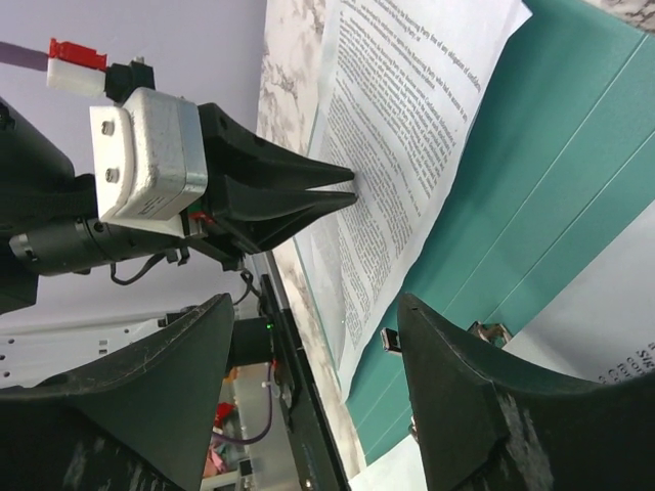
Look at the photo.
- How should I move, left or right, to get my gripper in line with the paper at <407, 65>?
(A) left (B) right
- (B) right
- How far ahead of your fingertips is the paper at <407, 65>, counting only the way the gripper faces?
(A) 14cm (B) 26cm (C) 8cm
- (A) 14cm
